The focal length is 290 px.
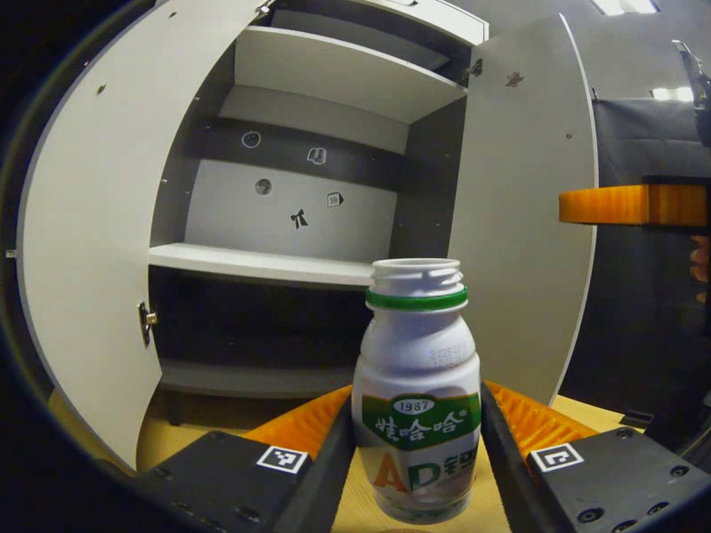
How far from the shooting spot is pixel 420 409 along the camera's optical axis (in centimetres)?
8.4

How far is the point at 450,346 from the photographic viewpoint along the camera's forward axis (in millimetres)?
91

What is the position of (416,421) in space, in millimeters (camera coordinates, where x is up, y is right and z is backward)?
(-61, 18, -84)

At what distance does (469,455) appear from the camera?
8.9cm

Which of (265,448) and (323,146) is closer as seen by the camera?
(265,448)

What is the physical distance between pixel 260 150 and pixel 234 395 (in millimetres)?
558

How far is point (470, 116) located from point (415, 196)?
24.3cm

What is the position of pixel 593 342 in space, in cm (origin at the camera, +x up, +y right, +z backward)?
(-34.6, 85.6, -75.1)

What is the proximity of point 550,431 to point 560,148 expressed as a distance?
35.6 centimetres

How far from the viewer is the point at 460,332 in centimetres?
9.6

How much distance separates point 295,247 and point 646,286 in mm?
1132

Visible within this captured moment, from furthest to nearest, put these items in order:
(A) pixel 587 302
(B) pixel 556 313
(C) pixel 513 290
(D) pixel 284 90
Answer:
(A) pixel 587 302 → (D) pixel 284 90 → (C) pixel 513 290 → (B) pixel 556 313

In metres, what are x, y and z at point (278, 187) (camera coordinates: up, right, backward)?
(0.201, -0.185, -0.619)

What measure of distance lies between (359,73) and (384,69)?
0.06m

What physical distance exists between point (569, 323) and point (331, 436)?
286 millimetres

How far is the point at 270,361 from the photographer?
1.580 feet

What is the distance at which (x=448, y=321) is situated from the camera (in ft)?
0.31

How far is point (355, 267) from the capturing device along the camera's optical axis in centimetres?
53.9

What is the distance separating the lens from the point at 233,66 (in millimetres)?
428

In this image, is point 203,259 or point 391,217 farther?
point 391,217

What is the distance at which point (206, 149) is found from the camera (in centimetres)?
53.3

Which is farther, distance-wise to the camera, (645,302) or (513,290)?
(645,302)

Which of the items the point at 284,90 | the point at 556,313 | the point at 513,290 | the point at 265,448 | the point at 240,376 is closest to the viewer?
the point at 265,448
